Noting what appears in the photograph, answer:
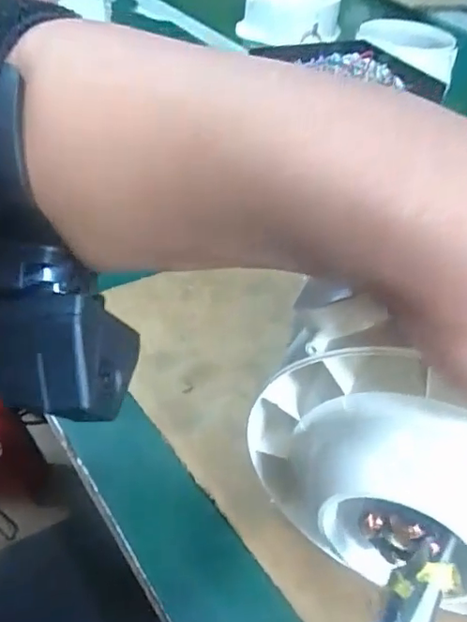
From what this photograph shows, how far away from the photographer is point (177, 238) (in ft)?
0.495

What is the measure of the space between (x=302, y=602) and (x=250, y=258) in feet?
0.497

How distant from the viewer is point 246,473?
258 mm

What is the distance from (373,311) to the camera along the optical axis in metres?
0.162

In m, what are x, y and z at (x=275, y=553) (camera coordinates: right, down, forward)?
(0.018, 0.106, 0.232)

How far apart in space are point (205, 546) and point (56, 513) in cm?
79.9

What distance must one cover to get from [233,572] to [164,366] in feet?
0.410

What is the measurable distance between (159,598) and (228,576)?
0.099 ft

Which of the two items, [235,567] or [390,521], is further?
[235,567]

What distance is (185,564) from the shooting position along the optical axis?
23.2 centimetres

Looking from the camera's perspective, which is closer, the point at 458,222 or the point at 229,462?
the point at 458,222

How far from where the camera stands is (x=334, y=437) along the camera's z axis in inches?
7.11

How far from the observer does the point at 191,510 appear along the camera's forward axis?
25.0 centimetres

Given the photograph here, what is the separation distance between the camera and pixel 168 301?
1.192 feet

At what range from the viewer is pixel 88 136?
14.4 cm

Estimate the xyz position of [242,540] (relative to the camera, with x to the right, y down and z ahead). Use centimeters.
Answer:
(0.4, 10.3, 23.8)

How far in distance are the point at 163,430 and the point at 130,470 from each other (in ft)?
0.085

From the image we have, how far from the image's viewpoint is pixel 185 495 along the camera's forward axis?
25.5 centimetres

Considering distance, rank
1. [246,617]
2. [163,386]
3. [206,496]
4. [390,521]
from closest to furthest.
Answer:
1. [390,521]
2. [246,617]
3. [206,496]
4. [163,386]

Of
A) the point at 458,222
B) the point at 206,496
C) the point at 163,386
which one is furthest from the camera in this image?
the point at 163,386

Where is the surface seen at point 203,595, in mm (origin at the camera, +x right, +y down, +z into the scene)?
(-13, 120, 221)

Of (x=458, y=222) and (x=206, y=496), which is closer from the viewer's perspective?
(x=458, y=222)

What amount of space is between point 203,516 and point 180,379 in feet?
0.271
